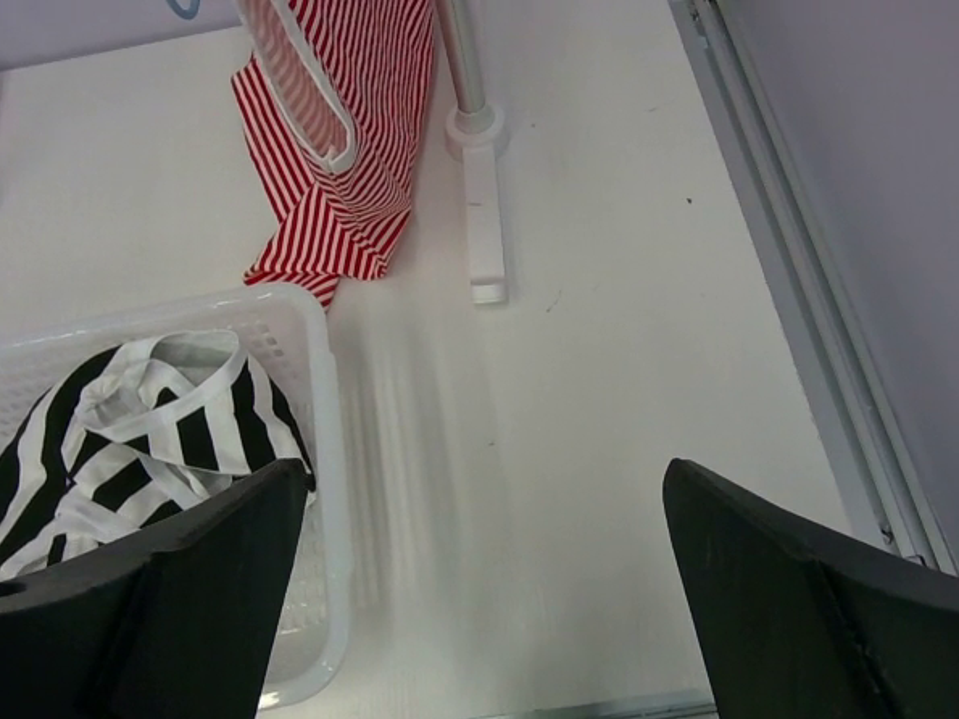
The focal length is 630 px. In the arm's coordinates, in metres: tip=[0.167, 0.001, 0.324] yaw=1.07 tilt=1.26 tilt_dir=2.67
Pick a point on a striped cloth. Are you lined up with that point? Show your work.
Striped cloth: pixel (331, 89)
Where the gripper would land, going straight down: (537, 592)
Offset right in the picture ≈ -0.096 m
Offset up in the picture ≈ 0.248 m
Picture right, in the arm's axes = (cos(yaw), sin(yaw)) = (cos(1.07), sin(1.07)) = (0.480, 0.877)
Picture up, in the arm's axes = (-sin(yaw), cos(yaw)) = (-0.877, 0.480)
Move = offset right * picture right + offset up * picture up = -0.096 * (0.480, 0.877) + 0.248 * (-0.877, 0.480) = (-0.264, 0.035) m
New position = tip + move = (0.167, 0.001) + (-0.264, 0.035) = (-0.097, 0.036) m
Distance to move = sqrt((-0.264)^2 + 0.035^2) = 0.266 m
Lined up (within 0.02 m)? 0.266 >= 0.02, so no
